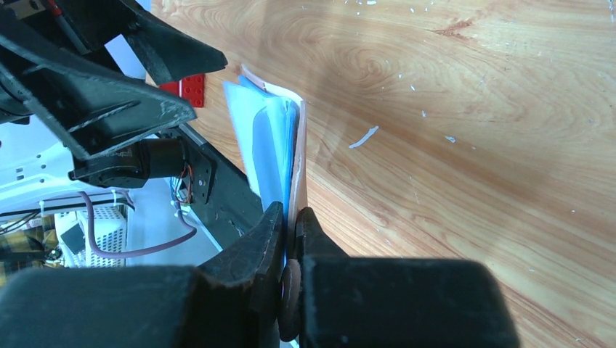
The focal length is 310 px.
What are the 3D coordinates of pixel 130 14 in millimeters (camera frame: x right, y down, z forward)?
(-144, -130, 254)

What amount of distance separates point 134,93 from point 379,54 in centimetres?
17.7

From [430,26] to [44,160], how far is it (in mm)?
469

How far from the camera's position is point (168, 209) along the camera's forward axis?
0.599 meters

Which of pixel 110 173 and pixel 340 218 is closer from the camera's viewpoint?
pixel 340 218

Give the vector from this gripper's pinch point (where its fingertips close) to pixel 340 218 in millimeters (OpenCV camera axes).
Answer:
(38, 24, 136)

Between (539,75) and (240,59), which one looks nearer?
(539,75)

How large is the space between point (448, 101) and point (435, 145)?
1.19 inches

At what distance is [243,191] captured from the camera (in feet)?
1.311

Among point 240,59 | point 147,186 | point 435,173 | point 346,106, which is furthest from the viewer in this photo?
point 147,186

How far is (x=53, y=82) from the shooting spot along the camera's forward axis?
0.186 meters

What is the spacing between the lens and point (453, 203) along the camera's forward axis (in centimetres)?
21.0

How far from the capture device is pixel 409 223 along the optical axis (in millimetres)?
235

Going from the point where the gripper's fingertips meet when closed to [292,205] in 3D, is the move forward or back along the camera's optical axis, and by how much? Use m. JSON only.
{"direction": "back", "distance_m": 0.018}

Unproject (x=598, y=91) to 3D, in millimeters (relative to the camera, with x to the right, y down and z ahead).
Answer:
(147, -40, 154)

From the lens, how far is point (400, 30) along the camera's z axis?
22.7cm

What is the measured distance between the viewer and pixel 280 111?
157mm

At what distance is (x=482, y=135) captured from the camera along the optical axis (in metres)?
0.194

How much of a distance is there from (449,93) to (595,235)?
11.1 cm

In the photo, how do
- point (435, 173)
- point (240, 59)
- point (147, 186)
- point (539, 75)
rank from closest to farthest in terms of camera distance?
point (539, 75) < point (435, 173) < point (240, 59) < point (147, 186)

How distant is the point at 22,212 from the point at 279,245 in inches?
31.39

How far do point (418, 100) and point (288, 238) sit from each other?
0.502 ft

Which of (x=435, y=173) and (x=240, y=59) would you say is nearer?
(x=435, y=173)

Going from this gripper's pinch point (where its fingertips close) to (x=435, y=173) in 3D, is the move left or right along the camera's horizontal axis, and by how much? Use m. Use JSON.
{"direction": "right", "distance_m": 0.098}

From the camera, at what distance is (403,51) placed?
227 millimetres

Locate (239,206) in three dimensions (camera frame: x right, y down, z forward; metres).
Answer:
(-0.086, 0.045, 0.409)

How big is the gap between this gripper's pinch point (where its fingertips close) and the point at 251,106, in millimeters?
77
